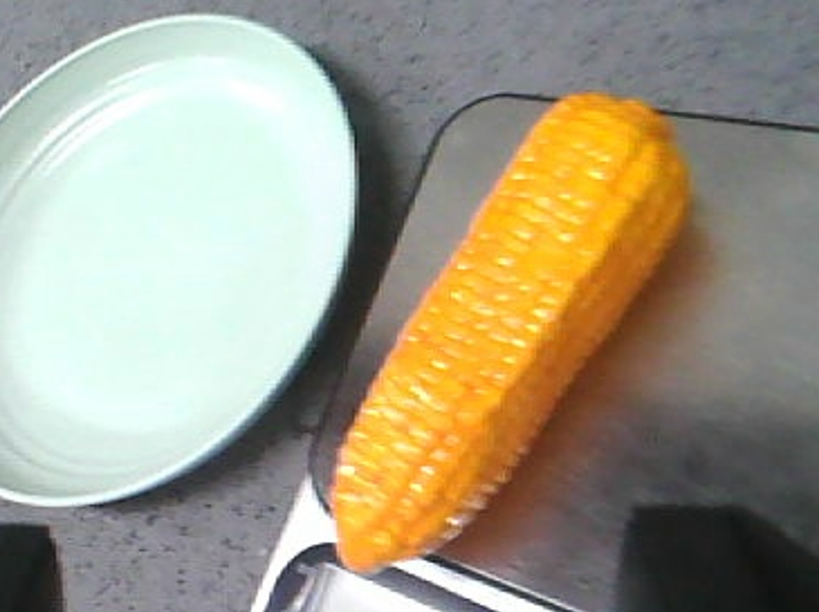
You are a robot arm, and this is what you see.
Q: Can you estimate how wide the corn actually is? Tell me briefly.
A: Something like 1.6 inches.
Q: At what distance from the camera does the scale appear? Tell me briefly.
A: Around 10.8 inches.
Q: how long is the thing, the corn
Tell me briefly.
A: About 5.4 inches.
